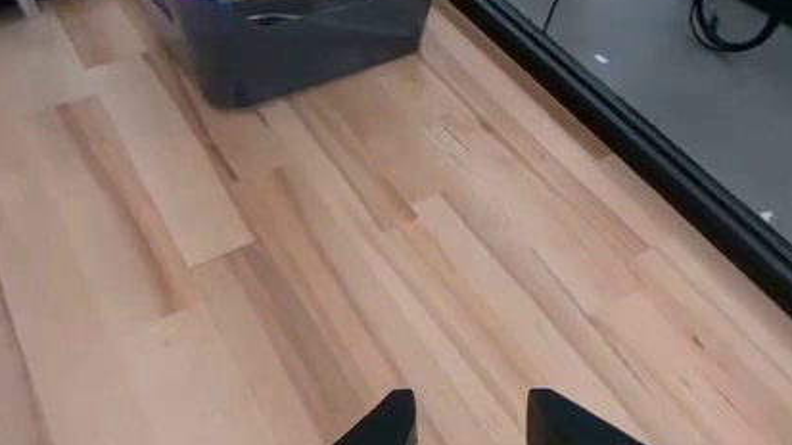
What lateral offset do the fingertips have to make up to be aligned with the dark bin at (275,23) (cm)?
11.0 left
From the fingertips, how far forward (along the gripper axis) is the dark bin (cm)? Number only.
36.1
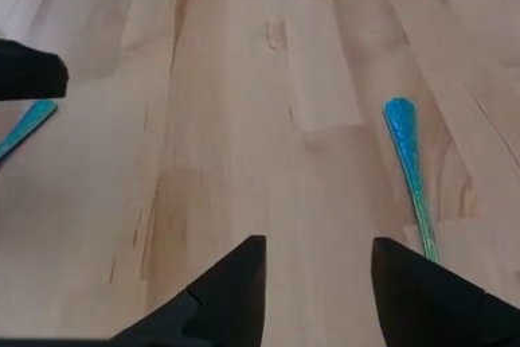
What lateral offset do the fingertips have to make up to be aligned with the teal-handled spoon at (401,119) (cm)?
6.3 right
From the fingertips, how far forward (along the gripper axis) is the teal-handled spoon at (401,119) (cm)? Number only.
18.3
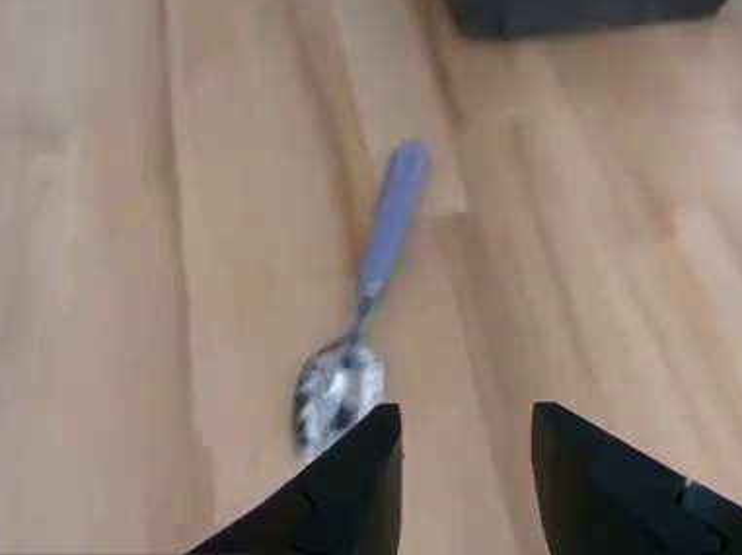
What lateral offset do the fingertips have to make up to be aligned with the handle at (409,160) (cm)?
1.5 left
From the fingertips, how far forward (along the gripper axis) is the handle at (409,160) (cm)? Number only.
22.0
